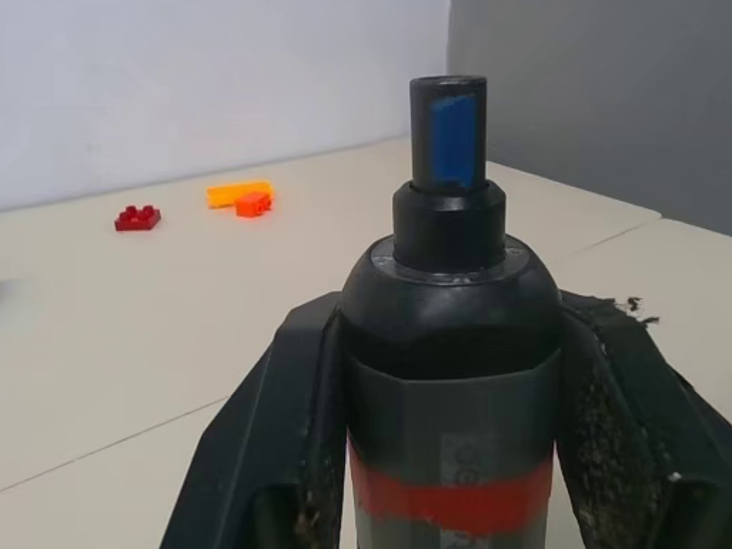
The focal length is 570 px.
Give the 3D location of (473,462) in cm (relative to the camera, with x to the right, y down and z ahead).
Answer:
(1.5, 2.6, 7.7)

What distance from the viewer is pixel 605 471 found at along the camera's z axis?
0.07 metres

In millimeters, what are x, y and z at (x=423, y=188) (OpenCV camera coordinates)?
(8, -12, 75)

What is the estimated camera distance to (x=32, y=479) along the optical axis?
262mm

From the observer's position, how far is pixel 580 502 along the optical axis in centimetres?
7.7

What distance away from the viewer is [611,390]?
0.07 meters

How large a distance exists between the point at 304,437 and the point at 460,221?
3.3 cm

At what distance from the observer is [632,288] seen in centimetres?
42.9

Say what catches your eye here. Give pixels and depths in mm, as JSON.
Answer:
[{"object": "electric screwdriver", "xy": [448, 382], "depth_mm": 73}]

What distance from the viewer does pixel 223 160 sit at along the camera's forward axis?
0.76 m

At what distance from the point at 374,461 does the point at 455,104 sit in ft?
0.17

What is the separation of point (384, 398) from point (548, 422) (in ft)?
0.08

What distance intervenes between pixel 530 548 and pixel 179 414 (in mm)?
253

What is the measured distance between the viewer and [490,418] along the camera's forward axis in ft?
0.25

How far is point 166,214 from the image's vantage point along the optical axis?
58.2 centimetres
